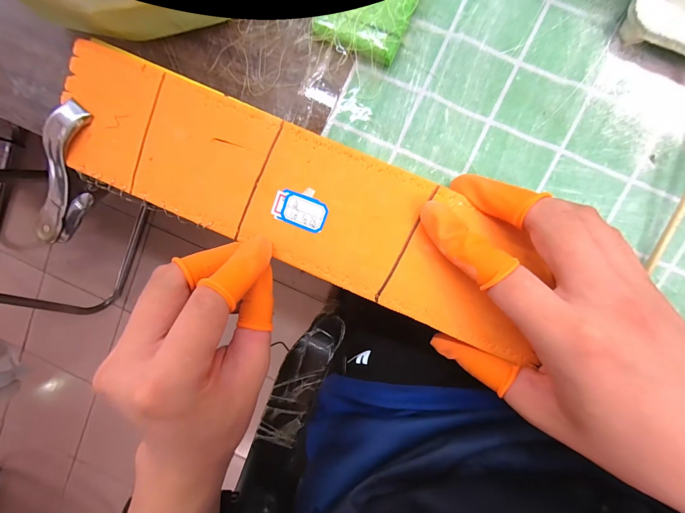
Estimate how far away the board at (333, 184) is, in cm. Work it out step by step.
Endpoints: (68, 74), (551, 286)
Physical size: about 32.8 cm
Size in pixels = sqrt((551 - 68)^2 + (286 - 74)^2) = 527 px
Focal length: about 300 px
Distance = focal length * physical size / size in pixels = 300 * 32.8 / 527 = 18.7 cm
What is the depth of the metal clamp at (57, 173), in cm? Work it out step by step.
Endpoints: (71, 100), (63, 241)
Physical size: about 10.5 cm
Size in pixels = sqrt((71 - 63)^2 + (241 - 100)^2) = 141 px
Distance = focal length * physical size / size in pixels = 300 * 10.5 / 141 = 22.3 cm
